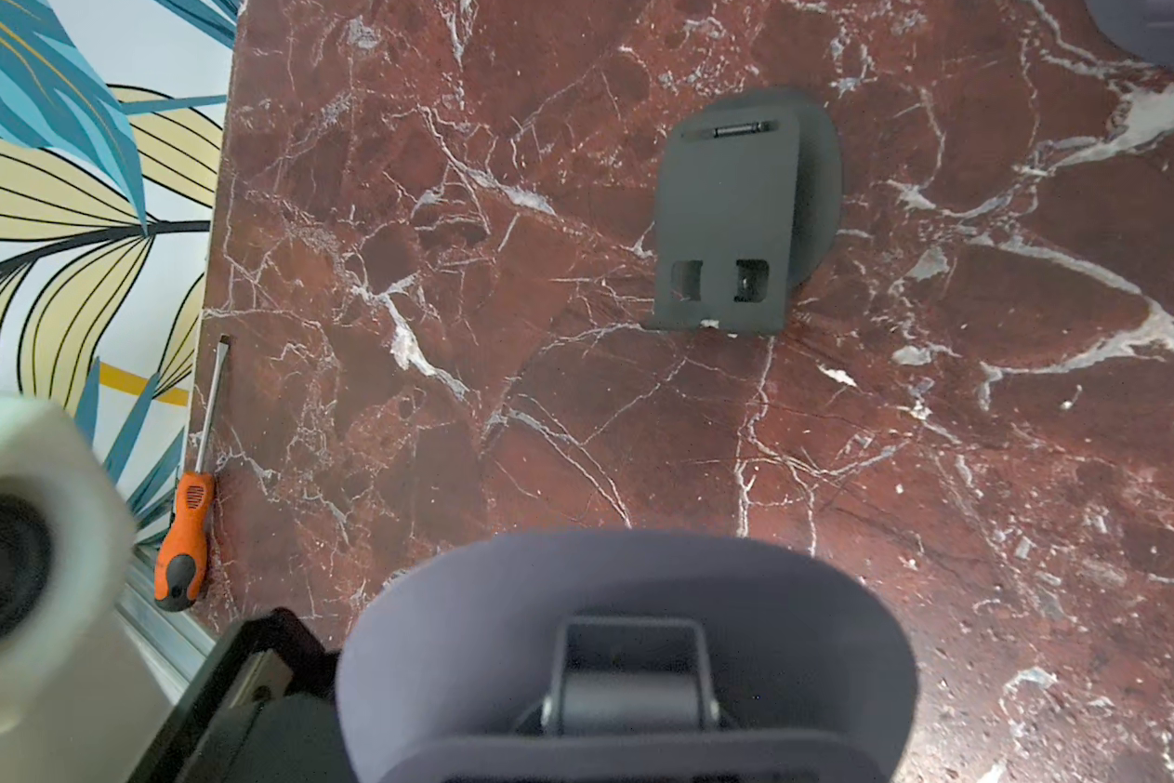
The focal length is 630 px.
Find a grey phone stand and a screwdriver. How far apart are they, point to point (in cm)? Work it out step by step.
Grey phone stand: at (754, 169), depth ~ 24.7 cm
Screwdriver: at (184, 545), depth ~ 47.1 cm
Gap across the image ~ 41.7 cm
Depth gap = 47.1 - 24.7 = 22.4 cm
Total distance = sqrt(gap across the image**2 + depth gap**2) = sqrt(41.7**2 + 22.4**2) = 47.3 cm
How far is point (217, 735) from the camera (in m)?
0.120
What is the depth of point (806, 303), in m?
0.259
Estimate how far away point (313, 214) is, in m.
0.412
